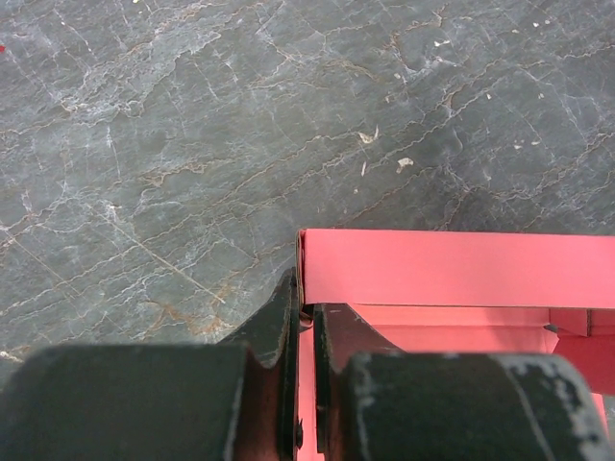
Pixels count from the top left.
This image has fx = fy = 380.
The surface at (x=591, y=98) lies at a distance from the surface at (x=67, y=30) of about 12.0 inches.
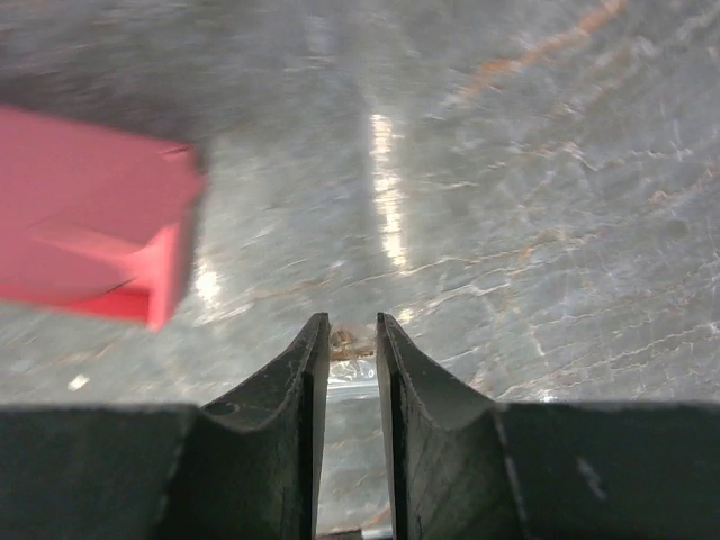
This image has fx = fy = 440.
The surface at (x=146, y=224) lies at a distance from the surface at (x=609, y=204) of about 8.8 inches.
